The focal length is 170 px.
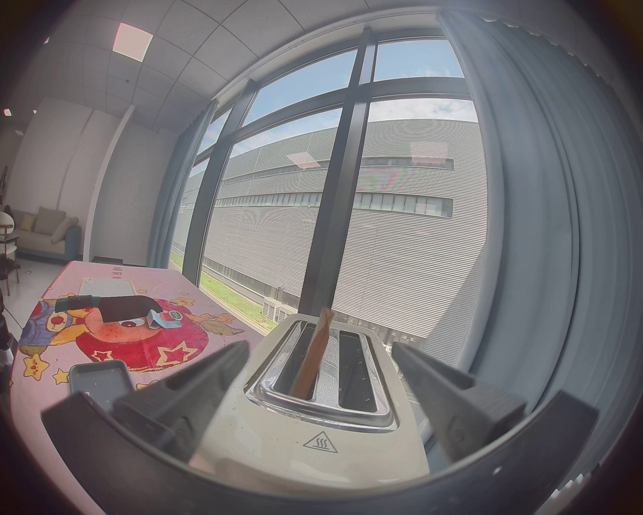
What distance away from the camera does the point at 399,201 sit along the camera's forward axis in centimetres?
66.7

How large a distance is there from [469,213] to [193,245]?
2020 millimetres

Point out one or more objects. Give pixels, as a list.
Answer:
- toaster [314, 436]
- bread [312, 356]

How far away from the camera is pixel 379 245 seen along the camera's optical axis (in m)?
0.696

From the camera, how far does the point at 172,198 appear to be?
5.345 ft

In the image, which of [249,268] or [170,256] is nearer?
[249,268]

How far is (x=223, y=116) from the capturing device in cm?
180.5

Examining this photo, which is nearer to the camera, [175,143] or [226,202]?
[226,202]

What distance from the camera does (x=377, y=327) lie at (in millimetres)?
665

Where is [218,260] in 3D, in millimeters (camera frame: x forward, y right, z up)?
(1334, -866, -32)

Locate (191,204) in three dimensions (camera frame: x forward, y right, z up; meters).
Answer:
(1.790, -1.607, 0.655)

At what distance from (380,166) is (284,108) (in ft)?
2.984

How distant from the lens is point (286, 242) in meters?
0.938

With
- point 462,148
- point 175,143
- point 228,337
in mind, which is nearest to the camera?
point 228,337

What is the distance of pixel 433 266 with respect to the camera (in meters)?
0.583

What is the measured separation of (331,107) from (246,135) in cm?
89.0

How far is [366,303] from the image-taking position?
69.9 centimetres

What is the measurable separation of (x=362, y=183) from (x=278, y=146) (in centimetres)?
72.8
